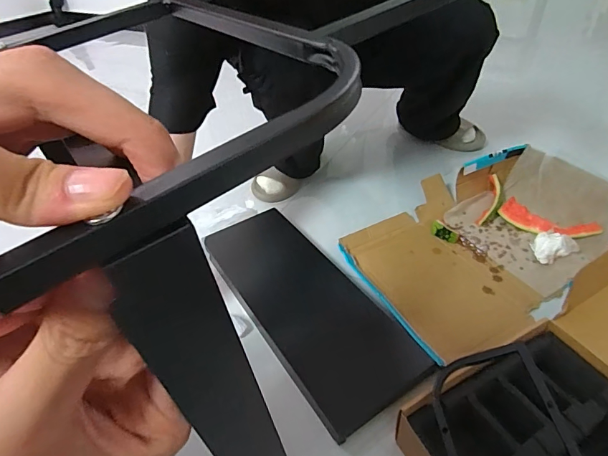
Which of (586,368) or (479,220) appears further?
(479,220)

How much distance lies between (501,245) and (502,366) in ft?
1.077

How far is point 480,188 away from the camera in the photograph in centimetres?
88.0

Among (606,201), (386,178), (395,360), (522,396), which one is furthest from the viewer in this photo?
(386,178)

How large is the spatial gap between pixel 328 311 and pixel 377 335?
0.297ft

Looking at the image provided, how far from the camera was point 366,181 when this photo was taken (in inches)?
37.37

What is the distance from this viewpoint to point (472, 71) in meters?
0.793

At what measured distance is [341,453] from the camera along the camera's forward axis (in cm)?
50.6

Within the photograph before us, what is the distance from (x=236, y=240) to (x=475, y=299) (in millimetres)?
459

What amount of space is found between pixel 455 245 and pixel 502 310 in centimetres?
16.3

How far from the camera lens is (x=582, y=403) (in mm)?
460

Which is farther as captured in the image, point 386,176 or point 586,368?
point 386,176

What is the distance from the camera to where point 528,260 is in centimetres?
73.4

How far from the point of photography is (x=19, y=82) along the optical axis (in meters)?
0.109

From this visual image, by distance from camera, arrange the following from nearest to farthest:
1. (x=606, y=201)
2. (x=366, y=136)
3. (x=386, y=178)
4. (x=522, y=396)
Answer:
1. (x=522, y=396)
2. (x=606, y=201)
3. (x=386, y=178)
4. (x=366, y=136)

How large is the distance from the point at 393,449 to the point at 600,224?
578 mm

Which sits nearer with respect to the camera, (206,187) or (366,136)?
(206,187)

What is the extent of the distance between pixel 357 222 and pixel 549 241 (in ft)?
1.219

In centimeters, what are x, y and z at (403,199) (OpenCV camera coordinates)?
(22.0, -6.2, 87.5)

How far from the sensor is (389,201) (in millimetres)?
886

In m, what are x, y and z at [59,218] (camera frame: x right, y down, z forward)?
(-0.056, -0.002, 0.097)

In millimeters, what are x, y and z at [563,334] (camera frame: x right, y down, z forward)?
(348, 143, 520)

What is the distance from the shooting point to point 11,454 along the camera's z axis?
0.386 feet
